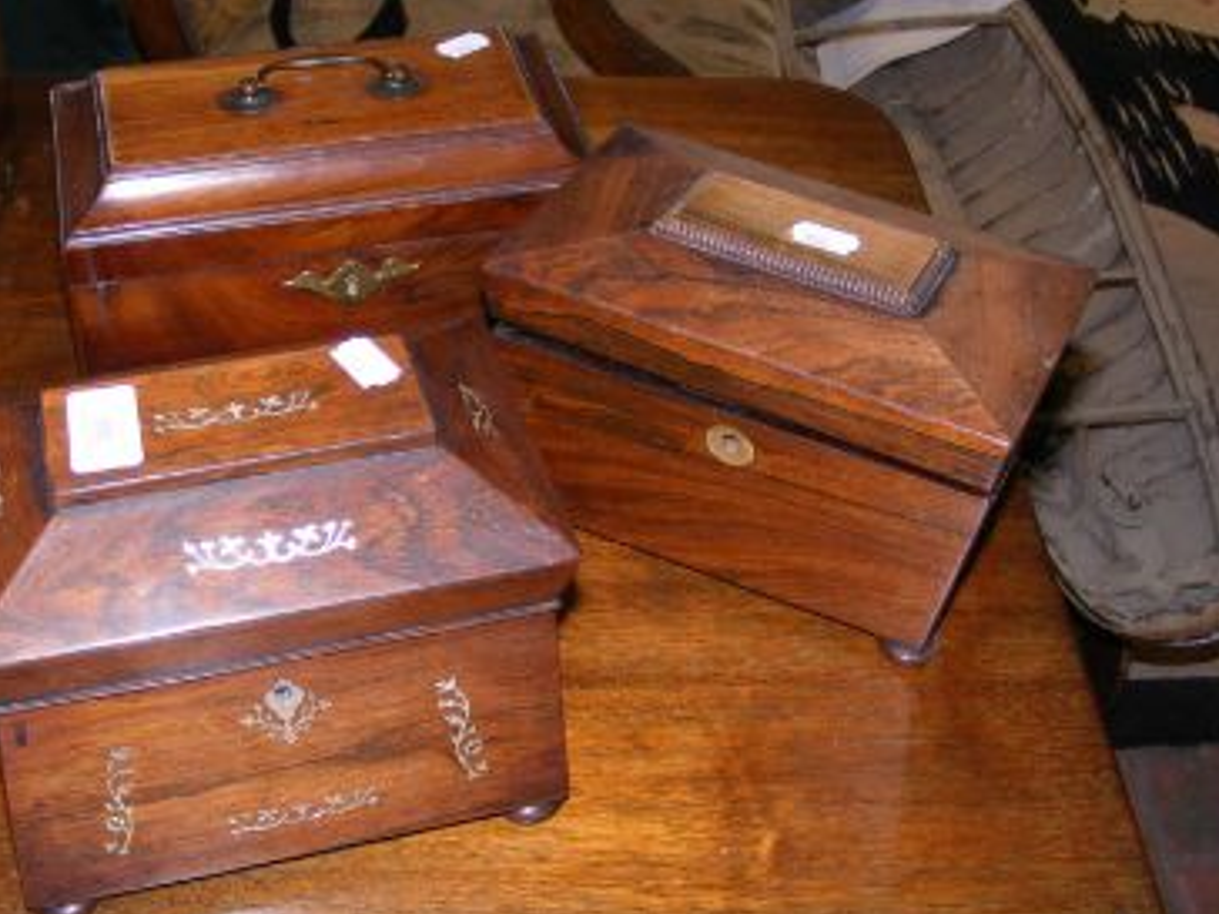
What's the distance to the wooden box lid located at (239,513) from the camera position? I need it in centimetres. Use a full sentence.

The wooden box lid located at (239,513) is at a depth of 88.8cm.

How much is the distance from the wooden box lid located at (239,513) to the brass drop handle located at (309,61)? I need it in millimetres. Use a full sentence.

The distance from the wooden box lid located at (239,513) to the brass drop handle located at (309,61) is 313mm.

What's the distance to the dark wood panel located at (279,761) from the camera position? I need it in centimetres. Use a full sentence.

The camera sees the dark wood panel located at (279,761) at a depth of 92.3cm.

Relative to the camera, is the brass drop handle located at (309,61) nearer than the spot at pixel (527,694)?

No.

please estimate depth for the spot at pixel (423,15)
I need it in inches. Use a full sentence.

The camera sees the spot at pixel (423,15) at a depth of 67.9in.

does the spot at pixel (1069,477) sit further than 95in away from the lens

No.

